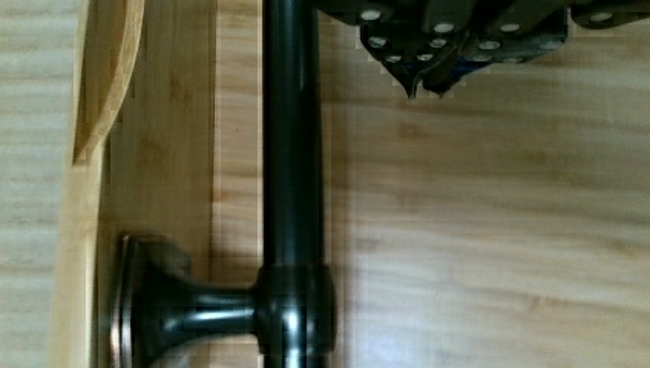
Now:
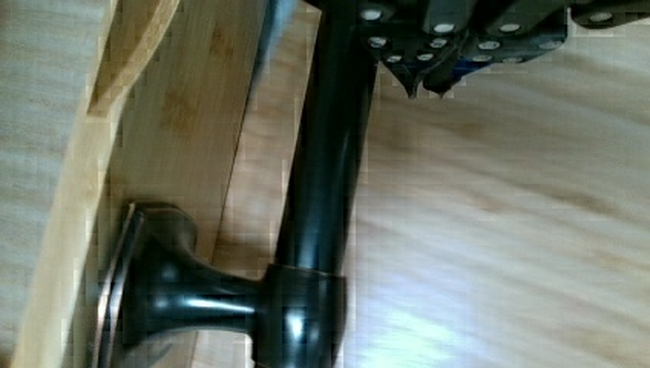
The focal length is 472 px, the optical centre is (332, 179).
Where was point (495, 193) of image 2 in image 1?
[224, 188]
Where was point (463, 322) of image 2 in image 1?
hidden
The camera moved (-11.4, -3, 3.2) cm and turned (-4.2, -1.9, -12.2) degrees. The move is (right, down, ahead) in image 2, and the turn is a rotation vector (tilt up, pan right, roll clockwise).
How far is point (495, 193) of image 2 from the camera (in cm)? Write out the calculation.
Match in image 1: (224, 188)
Lens distortion: small
Without the rotation = (224, 188) rotated by (4.2, 1.9, 12.2) degrees = (244, 132)
Disparity in x = 244 - 495 = -251 px
Pixels from centre = 244 - 332 = -88 px
Depth = (focal length * move right - pixels from centre * move ahead) / disparity = (472 * (-11.4) - (-88) * 3.2) / (-251) = (-5380.8 - (-281.6)) / (-251) = -5099.2 / (-251) = 20.3 cm
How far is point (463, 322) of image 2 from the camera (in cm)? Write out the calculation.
Match in image 1: hidden, so can't triangulate
Depth by eye ~ 19.7 cm
